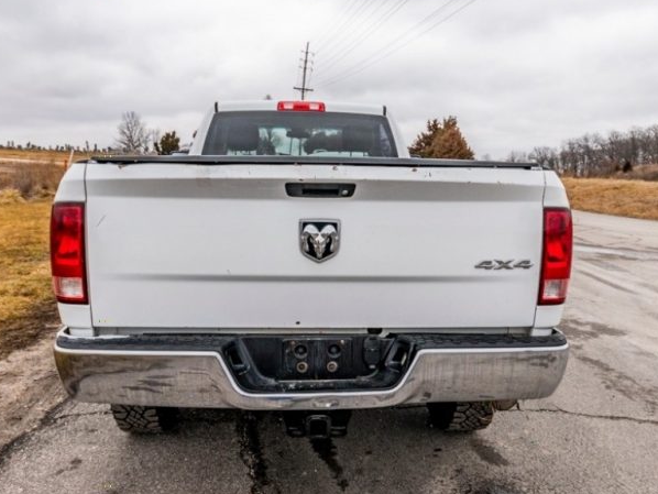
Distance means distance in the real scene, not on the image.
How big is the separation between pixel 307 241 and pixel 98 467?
5.70ft

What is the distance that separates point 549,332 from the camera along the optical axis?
2.41 meters

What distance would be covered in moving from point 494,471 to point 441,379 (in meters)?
0.95

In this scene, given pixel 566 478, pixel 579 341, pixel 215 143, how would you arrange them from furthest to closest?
pixel 579 341, pixel 215 143, pixel 566 478

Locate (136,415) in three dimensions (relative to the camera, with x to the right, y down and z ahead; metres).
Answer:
(-1.06, 0.93, 2.78)

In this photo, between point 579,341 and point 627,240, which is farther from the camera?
point 627,240

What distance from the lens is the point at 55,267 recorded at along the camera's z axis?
2.15m

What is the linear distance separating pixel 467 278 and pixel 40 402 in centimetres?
300

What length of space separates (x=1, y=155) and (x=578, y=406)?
7757 centimetres

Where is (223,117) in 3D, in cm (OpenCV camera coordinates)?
(-85, -105, 417)

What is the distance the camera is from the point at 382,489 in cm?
259

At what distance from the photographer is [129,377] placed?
6.94ft

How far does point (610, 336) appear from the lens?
209 inches

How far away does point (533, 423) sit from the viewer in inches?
131

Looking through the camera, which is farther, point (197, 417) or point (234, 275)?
point (197, 417)

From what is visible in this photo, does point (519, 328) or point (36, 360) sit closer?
point (519, 328)

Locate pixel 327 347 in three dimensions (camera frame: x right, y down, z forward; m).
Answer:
(-0.01, 0.45, 2.31)

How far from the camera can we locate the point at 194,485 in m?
2.56

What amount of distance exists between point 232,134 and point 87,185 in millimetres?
2018

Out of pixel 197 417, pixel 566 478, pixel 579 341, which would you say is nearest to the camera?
pixel 566 478

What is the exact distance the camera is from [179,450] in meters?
2.89

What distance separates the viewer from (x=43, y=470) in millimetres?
2660

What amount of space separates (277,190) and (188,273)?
528mm
